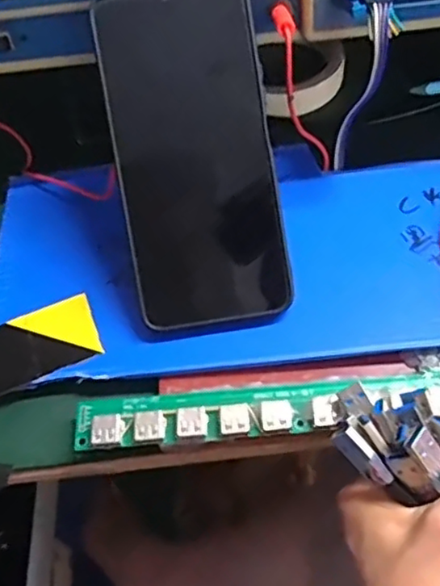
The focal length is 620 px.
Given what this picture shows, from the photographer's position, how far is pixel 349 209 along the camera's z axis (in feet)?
1.139

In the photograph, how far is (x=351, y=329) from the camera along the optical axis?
30.9cm

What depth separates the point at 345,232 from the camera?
33.9 centimetres

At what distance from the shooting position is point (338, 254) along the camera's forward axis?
1.090 feet

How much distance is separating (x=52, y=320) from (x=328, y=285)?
14.7cm

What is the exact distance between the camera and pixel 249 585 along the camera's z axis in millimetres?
473

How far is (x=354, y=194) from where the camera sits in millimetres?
353

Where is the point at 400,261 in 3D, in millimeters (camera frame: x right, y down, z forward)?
(95, -16, 326)

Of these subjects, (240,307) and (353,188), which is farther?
(353,188)

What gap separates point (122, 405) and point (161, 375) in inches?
0.95

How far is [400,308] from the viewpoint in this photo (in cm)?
31.1

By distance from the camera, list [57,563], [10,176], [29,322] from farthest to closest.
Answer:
[57,563] > [10,176] > [29,322]

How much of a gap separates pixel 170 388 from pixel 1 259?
0.136 m

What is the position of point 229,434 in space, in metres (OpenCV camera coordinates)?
(0.004, 0.065, 0.285)

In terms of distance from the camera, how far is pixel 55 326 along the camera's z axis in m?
0.329

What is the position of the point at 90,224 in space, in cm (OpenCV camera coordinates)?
(-7.4, -3.9, 35.9)

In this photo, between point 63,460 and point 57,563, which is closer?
point 63,460

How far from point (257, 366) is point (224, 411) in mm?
30

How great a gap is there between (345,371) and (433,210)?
0.109 m

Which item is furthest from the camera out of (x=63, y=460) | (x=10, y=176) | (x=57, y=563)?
(x=57, y=563)

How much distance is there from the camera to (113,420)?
29.0 centimetres

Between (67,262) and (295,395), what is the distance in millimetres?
149

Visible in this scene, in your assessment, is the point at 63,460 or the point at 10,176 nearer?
the point at 63,460
